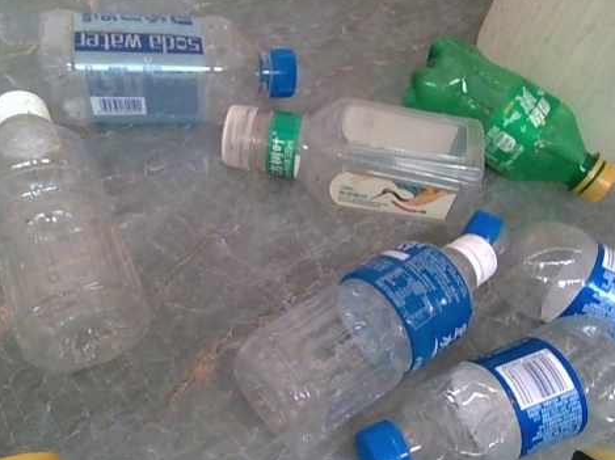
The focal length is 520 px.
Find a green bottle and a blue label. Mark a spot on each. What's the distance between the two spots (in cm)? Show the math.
Green bottle: at (534, 140), depth: about 35.1 cm
Blue label: at (417, 278), depth: about 26.2 cm
Gap in the image plane: about 13.8 cm
Depth gap = 35.1 - 26.2 = 8.9 cm
Straight-line distance = sqrt(gap in the image plane^2 + depth gap^2) = sqrt(13.8^2 + 8.9^2) = 16.4 cm
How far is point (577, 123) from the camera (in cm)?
38.3
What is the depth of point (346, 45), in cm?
43.3
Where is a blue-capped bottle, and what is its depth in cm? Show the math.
Location: (114, 68)
Opposite edges: (41, 67), (297, 67)
Size in pixels = 297 - 41 = 256 px
Real size: about 15.9 cm
Distance from the camera = focal length * real size / size in pixels = 520 * 15.9 / 256 = 32.3 cm
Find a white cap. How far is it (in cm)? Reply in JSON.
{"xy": [15, 102], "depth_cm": 29.1}
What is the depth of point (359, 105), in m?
0.32
